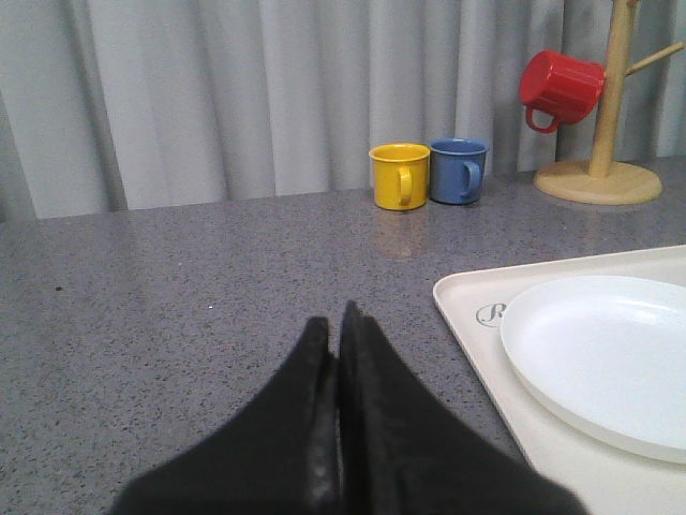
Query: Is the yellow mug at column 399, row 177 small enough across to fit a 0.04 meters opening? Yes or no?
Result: No.
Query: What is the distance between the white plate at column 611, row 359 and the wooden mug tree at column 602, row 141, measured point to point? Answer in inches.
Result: 15.3 inches.
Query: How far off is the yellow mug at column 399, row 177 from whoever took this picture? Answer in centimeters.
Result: 63.4 centimeters.
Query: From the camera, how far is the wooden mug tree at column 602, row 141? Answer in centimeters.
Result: 67.2 centimeters.
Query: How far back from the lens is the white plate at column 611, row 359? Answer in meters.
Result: 0.373 meters.
